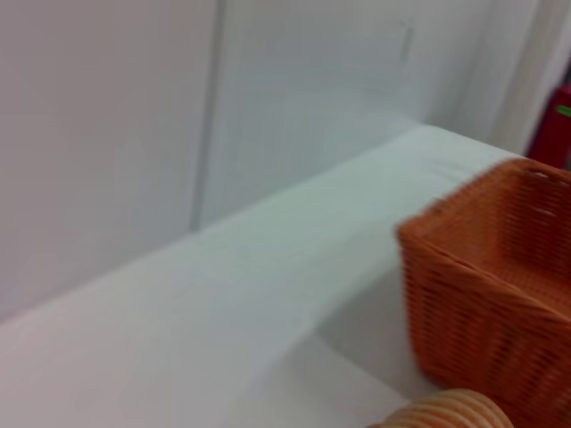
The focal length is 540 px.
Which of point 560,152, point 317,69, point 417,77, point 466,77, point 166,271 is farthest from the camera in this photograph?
point 560,152

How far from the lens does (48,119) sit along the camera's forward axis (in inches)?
12.10

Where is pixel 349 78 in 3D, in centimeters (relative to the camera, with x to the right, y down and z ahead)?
(7.8, -15.4, 60.9)

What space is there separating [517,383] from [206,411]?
0.174 m

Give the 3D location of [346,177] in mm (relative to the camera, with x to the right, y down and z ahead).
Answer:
(80, -46, 651)

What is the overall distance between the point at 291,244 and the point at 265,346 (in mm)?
140

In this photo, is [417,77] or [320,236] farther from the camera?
[417,77]

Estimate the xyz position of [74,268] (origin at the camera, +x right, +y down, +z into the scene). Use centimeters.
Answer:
(-13.7, 3.5, 36.7)

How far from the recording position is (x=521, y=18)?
4.008ft

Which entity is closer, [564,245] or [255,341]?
[255,341]

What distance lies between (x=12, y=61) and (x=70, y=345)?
0.540 ft

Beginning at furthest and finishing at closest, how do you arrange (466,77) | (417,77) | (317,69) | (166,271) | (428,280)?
1. (466,77)
2. (417,77)
3. (317,69)
4. (166,271)
5. (428,280)

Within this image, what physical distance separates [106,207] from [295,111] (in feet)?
0.763

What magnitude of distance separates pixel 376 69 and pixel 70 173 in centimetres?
43.9

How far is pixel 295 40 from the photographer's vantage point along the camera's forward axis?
488 millimetres

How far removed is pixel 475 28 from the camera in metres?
0.948

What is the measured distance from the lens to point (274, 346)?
36.2 centimetres

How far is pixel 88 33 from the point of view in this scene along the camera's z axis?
1.011 ft

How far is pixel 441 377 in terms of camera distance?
347 millimetres

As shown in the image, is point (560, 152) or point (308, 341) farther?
point (560, 152)

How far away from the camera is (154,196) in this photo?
40.6cm

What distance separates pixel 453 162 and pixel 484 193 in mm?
348

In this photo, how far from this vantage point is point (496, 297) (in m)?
0.287
